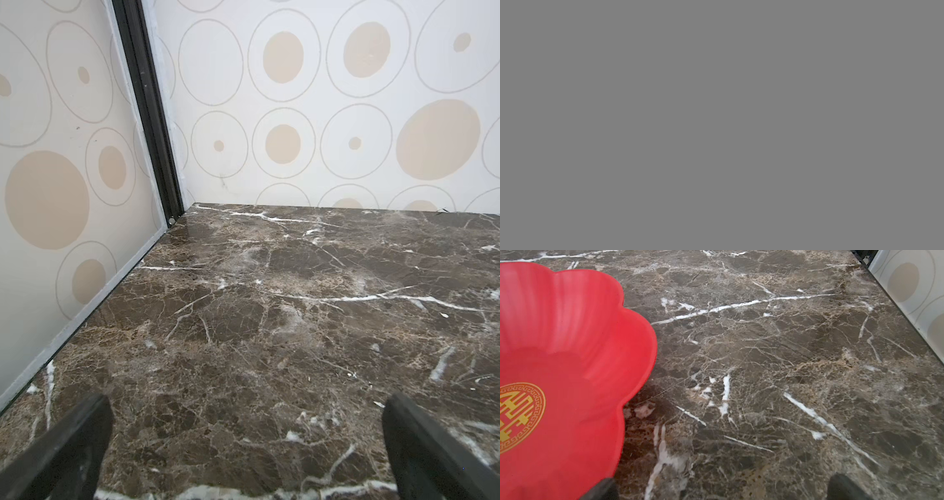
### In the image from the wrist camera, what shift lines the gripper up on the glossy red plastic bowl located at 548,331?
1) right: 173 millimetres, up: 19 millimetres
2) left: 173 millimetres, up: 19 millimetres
2

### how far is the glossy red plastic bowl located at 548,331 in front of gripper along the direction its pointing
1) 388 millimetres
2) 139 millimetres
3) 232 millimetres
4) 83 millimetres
2

